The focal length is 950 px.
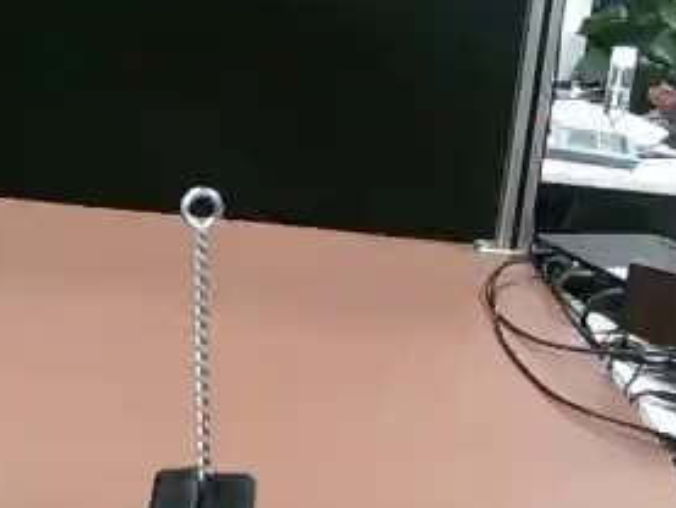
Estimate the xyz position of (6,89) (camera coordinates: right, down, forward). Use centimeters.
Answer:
(-47.2, -23.4, 130.0)

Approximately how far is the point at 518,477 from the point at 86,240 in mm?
672

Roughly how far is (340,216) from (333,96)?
0.171m

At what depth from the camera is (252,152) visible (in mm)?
1323

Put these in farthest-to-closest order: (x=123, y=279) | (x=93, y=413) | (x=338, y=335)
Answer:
(x=123, y=279), (x=338, y=335), (x=93, y=413)

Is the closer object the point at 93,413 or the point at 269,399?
the point at 93,413

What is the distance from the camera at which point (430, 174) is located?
1328mm

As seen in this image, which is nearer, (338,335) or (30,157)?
(338,335)

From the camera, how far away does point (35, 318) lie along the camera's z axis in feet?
3.058

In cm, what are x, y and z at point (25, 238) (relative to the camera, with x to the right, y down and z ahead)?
(-39.9, -2.0, 117.9)

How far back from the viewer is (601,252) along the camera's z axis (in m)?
1.211

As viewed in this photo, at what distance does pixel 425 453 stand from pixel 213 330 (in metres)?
0.281

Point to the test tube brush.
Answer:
(201, 335)

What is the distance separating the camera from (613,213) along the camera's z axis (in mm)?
2014

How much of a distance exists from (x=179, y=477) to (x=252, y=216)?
1.209 metres

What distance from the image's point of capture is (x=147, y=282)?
107.7cm

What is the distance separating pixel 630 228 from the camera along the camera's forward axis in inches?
79.54

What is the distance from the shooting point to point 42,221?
1.261m
